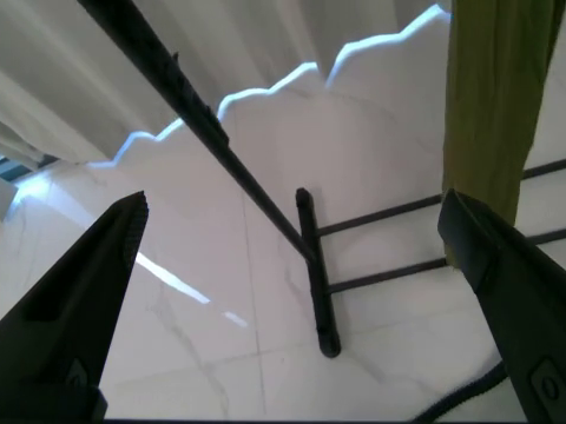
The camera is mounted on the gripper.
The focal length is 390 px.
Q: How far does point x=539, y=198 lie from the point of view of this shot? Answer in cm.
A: 79.5 cm.
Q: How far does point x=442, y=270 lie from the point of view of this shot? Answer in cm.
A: 79.4 cm.
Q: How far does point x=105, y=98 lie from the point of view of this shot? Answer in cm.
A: 120.0 cm.
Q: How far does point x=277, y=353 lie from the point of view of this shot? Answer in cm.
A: 83.2 cm.
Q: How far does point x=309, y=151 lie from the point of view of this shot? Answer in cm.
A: 106.9 cm.
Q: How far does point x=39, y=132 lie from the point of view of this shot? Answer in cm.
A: 125.8 cm.
